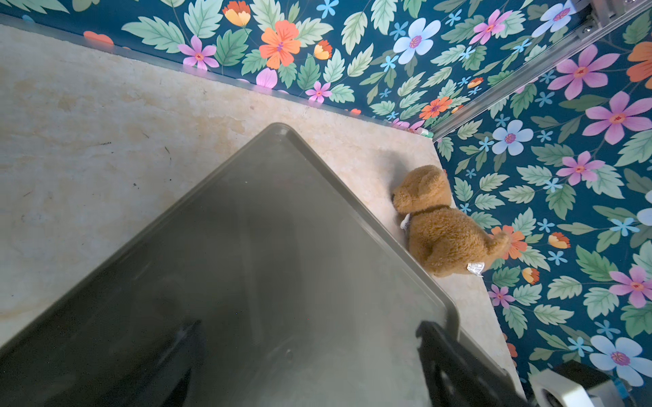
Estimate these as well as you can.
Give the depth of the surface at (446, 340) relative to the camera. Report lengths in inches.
3 in

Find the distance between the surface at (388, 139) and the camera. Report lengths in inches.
24 in

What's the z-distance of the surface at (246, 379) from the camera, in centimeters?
10 cm

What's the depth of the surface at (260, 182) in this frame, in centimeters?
13 cm

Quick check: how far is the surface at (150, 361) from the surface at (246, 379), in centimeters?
5 cm

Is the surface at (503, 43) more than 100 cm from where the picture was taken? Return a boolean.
false

